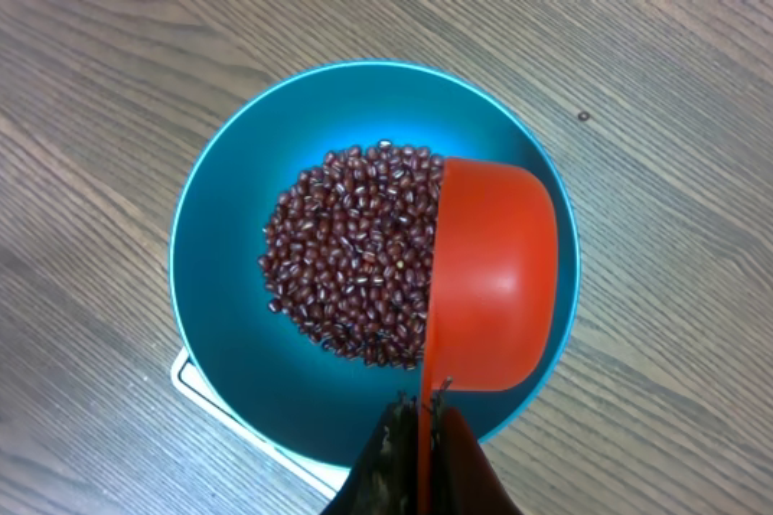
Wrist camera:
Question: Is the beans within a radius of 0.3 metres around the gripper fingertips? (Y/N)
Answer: Y.

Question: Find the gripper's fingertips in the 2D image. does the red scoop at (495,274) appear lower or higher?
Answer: Higher.

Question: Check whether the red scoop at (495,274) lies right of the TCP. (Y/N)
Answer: Y.

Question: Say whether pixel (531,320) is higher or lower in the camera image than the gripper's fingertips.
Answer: Higher.

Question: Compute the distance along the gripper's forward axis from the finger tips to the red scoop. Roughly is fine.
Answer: Approx. 0.02 metres.

